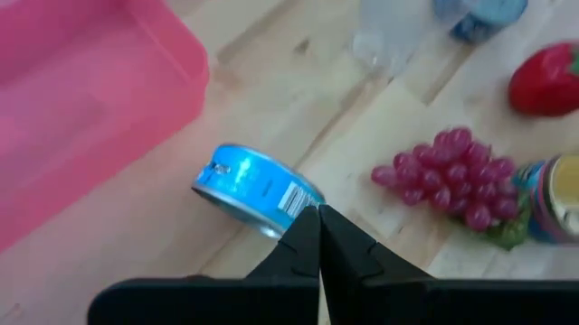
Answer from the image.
**Question:** How much distance lies between the point at x=107, y=199 and the blue tin can at pixel x=256, y=188, point to point?
**Answer:** About 13.7 cm.

**Question:** How much distance lies between the point at x=445, y=49 and the point at x=188, y=59, point to point?
**Answer:** About 25.5 cm.

**Question:** How much distance lies between the point at x=159, y=50 and the point at x=480, y=284, point to point?
**Answer:** About 28.2 cm.

**Question:** How much distance lies between the point at x=290, y=97 and the point at x=320, y=208, point to point?
**Answer:** About 17.6 cm.

